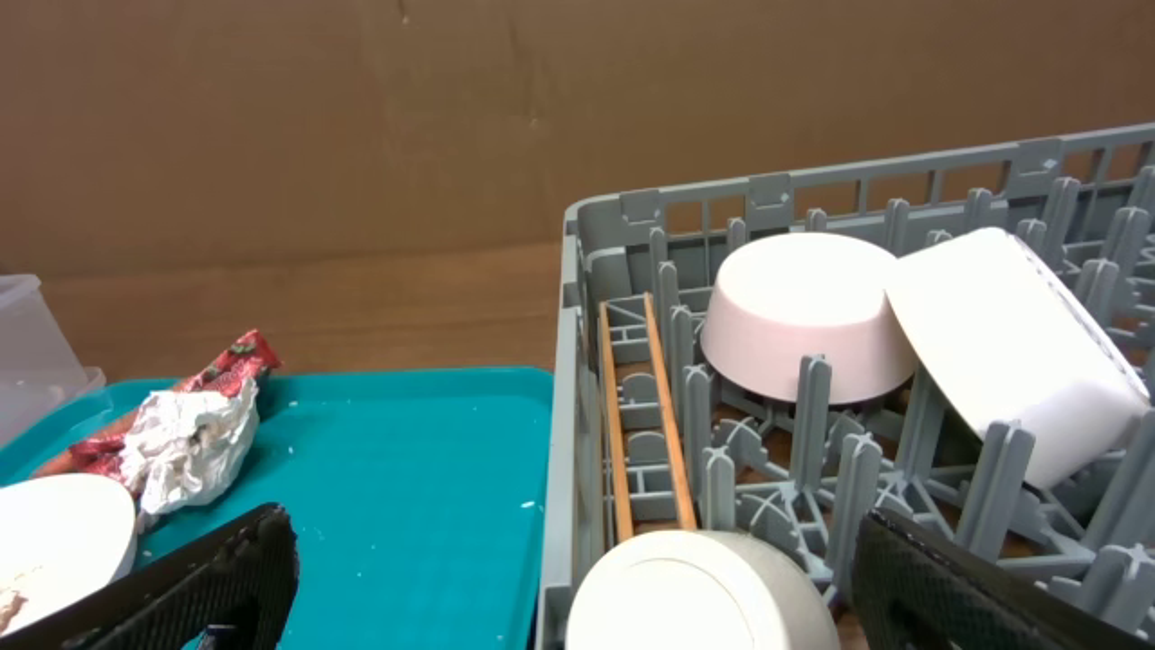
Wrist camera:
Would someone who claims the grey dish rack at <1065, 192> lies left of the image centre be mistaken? yes
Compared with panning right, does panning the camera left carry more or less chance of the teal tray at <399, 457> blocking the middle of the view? more
